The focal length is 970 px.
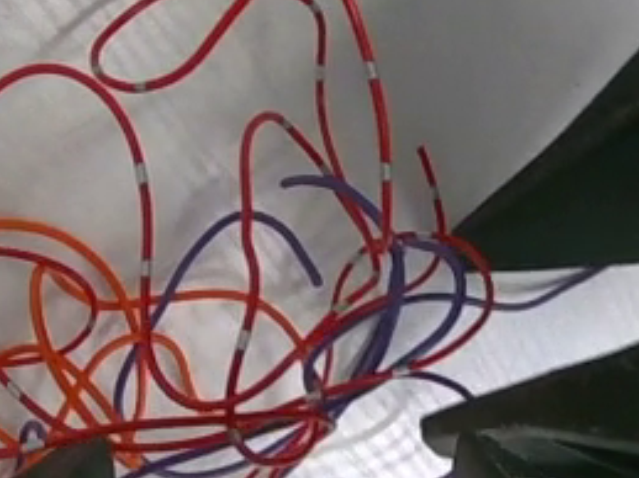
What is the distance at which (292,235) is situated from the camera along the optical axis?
20.3 centimetres

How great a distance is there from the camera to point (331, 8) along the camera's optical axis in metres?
0.194

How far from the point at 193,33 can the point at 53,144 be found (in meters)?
0.033

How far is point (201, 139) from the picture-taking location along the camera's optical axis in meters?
0.191

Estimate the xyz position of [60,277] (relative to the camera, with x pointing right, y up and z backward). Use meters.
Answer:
(-0.052, -0.008, -0.186)

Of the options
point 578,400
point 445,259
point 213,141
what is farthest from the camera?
point 445,259

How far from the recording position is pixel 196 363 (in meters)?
0.202

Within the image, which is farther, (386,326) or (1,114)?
(386,326)

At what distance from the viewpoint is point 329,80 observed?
19.8 cm

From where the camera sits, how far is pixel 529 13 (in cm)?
21.1

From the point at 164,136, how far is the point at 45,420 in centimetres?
6.2

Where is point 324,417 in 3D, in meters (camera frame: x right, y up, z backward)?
(-0.001, -0.040, -0.213)

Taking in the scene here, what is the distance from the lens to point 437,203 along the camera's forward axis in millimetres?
214

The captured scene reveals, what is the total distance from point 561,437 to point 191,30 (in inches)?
3.91

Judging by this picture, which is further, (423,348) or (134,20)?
(423,348)

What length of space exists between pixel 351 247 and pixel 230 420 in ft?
0.150

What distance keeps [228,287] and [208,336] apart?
0.037 feet

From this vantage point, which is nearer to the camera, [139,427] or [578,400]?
[578,400]

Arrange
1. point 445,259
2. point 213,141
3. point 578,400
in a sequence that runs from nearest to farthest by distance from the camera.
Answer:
point 578,400, point 213,141, point 445,259

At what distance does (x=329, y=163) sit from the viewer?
0.202 meters

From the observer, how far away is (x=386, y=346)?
0.709ft

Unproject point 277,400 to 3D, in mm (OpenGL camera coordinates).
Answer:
(-11, -36, -211)

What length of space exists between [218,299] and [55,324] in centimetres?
3.3
